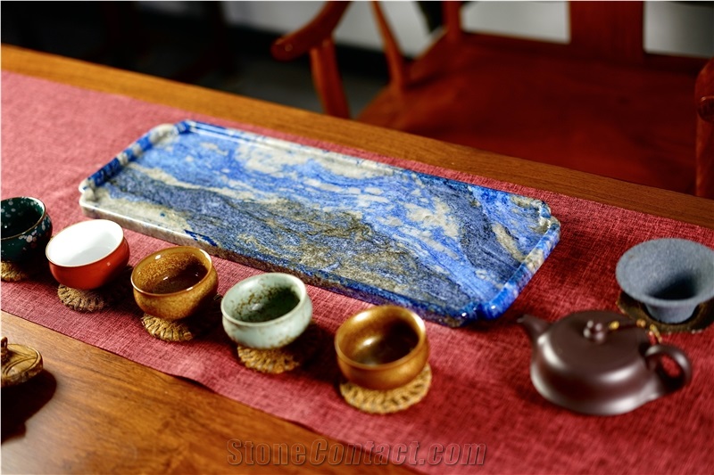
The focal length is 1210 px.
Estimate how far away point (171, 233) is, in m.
1.099
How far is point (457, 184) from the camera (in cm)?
111.4
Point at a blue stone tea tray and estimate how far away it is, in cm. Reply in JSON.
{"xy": [329, 220], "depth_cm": 109.5}
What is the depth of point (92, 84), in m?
1.413
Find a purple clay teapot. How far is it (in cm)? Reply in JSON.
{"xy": [601, 363], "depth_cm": 86.6}
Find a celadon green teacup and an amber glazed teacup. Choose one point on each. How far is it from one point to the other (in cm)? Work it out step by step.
Celadon green teacup: pixel (266, 310), depth ≈ 97.3 cm
Amber glazed teacup: pixel (382, 348), depth ≈ 93.3 cm
Difference across the image ≈ 9.6 cm
Depth difference = 97.3 - 93.3 = 4.0 cm
Straight-line distance = sqrt(difference across the image^2 + depth difference^2) = sqrt(9.6^2 + 4.0^2) = 10.4 cm
